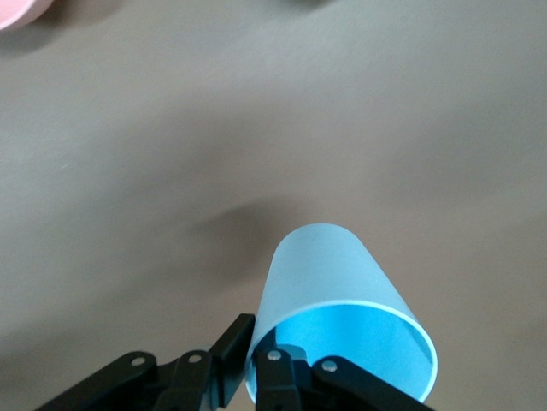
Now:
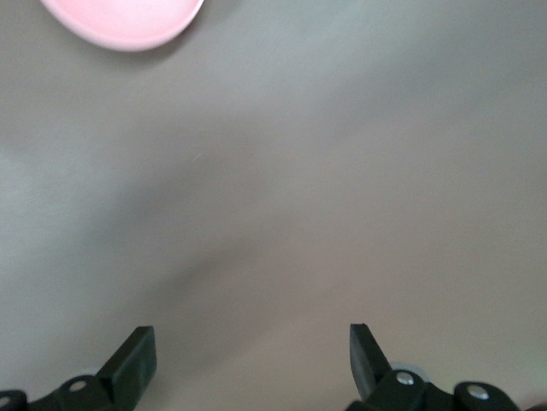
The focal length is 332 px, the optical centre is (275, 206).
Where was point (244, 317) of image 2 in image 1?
[105, 340]
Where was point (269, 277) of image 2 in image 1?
[136, 306]
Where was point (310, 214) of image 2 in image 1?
[185, 251]
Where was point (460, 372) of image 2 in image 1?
out of view
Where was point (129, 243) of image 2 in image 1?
out of view
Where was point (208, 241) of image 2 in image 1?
[70, 255]
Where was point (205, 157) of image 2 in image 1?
[71, 167]
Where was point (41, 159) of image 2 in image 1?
out of view
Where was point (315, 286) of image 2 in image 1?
[186, 325]
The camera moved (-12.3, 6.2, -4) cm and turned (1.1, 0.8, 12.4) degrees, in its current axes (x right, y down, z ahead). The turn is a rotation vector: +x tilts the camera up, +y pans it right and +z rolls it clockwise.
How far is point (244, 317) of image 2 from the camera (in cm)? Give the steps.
Match in image 1: (105, 340)
Lens distortion: small
Without the rotation = (105, 340) rotated by (-1.1, -0.8, -12.4) degrees = (132, 383)
Disparity in x = 132 - 244 = -112 px
Pixels from centre = 132 - 275 = -143 px
Depth = (focal length · move right - pixels from centre · move ahead) / disparity = (332 · (-12.3) - (-143) · (-4)) / (-112) = (-4083.6 - 572) / (-112) = -4655.6 / (-112) = 41.6 cm
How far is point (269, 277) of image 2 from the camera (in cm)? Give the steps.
Match in image 1: (136, 306)
Lens distortion: small
Without the rotation = (136, 306) rotated by (-1.1, -0.8, -12.4) degrees = (155, 342)
Disparity in x = 155 - 269 = -114 px
Pixels from centre = 155 - 275 = -120 px
Depth = (focal length · move right - pixels from centre · move ahead) / disparity = (332 · (-12.3) - (-120) · (-4)) / (-114) = (-4083.6 - 480) / (-114) = -4563.6 / (-114) = 40.0 cm
